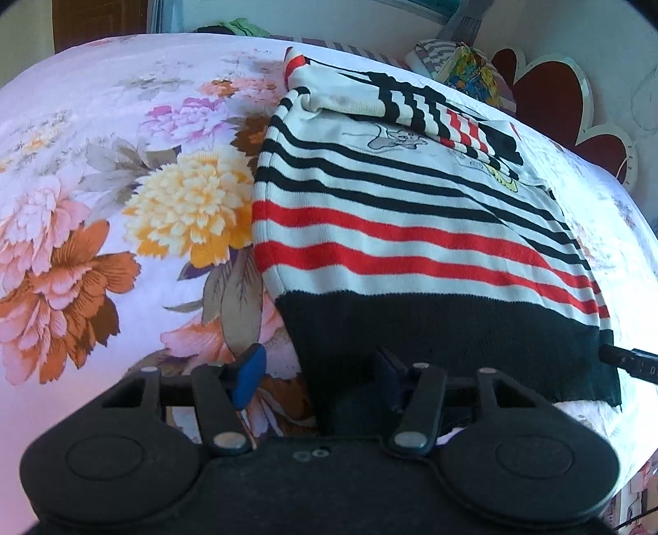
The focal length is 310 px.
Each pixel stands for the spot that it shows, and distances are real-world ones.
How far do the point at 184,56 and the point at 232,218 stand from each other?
41.2cm

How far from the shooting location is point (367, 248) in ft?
0.69

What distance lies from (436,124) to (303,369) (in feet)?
1.11

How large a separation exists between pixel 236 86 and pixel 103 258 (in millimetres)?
296

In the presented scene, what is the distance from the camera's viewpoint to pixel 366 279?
0.20 m

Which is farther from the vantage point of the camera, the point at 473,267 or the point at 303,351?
the point at 473,267

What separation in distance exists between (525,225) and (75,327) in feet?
1.41

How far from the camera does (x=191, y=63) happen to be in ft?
1.19

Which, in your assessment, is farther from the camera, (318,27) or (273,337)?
(318,27)

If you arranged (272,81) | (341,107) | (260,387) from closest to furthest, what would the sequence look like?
(260,387), (341,107), (272,81)

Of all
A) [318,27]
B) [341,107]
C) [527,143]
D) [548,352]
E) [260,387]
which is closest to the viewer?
[260,387]

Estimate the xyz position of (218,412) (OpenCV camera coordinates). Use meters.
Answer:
(-0.026, 0.033, 0.071)

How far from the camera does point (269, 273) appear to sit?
0.17 meters

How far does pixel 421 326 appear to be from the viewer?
0.620 feet

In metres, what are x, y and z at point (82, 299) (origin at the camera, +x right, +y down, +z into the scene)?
(-0.139, 0.011, 0.141)

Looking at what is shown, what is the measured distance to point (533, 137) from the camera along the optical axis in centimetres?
59.5

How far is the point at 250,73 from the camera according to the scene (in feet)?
1.21

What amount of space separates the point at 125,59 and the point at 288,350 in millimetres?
557

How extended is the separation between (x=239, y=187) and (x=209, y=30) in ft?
5.16

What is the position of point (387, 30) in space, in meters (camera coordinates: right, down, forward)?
(0.412, -1.574, 1.436)

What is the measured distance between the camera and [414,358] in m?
0.17

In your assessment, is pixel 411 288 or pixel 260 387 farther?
pixel 411 288

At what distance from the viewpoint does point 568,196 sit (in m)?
0.45
